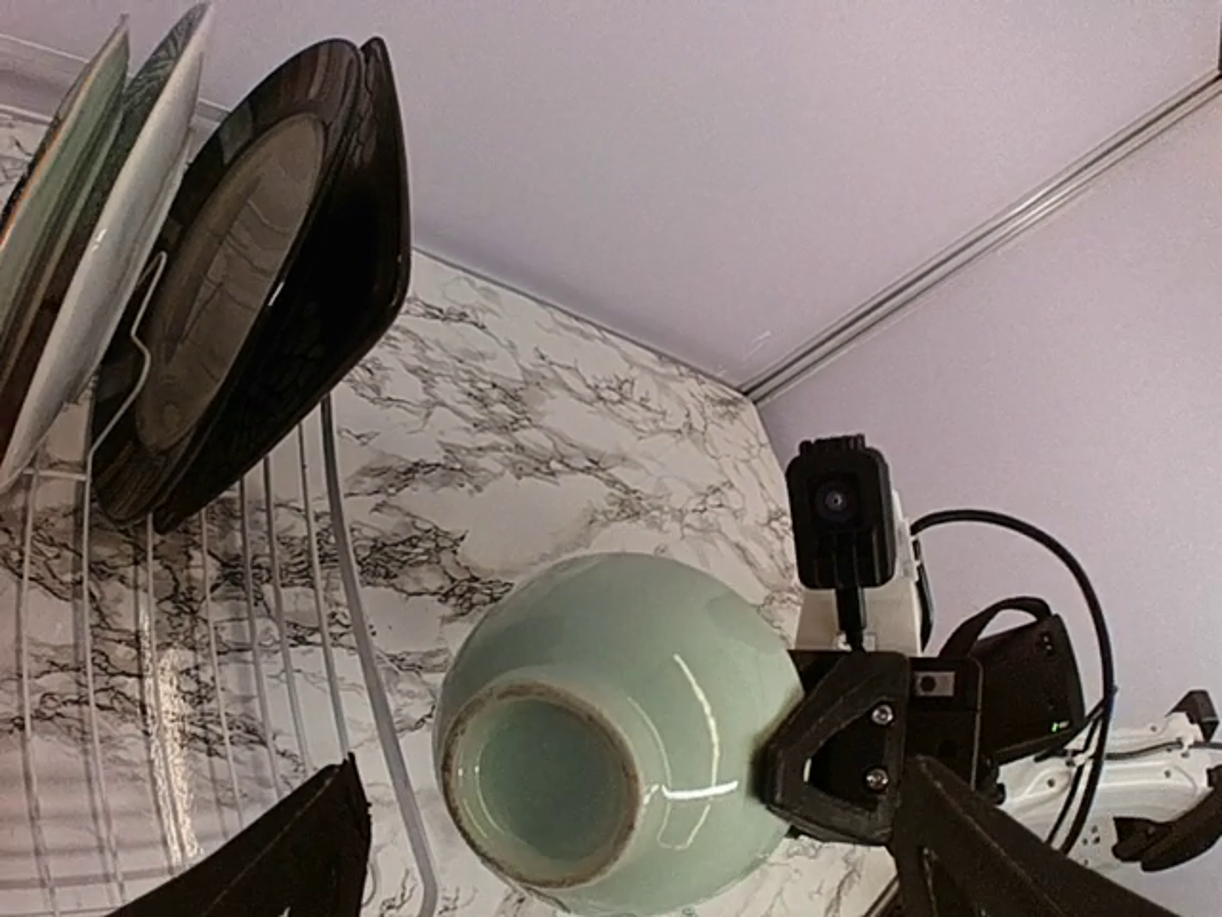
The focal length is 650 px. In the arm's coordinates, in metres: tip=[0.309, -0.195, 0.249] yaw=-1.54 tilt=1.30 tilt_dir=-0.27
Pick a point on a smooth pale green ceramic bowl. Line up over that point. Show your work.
Smooth pale green ceramic bowl: pixel (611, 734)
Where the gripper would land: (236, 849)
Error right in the image: about 0.017 m
Error up in the image: about 0.021 m
Image right, in the arm's axes = (cos(yaw), sin(yaw)) = (cos(-1.54), sin(-1.54)) = (0.031, -1.000)
Image up, in the arm's axes = (-sin(yaw), cos(yaw)) = (1.000, 0.031)
Move = error right * image right + error up * image up = 0.017 * (0.031, -1.000) + 0.021 * (1.000, 0.031) = (0.022, -0.016) m
Target = tip + move = (0.309, -0.195) + (0.022, -0.016) = (0.331, -0.211) m
Length of the move = sqrt(0.022^2 + (-0.016)^2) = 0.027 m
Lined up already (within 0.02 m)? 0.027 >= 0.02, so no
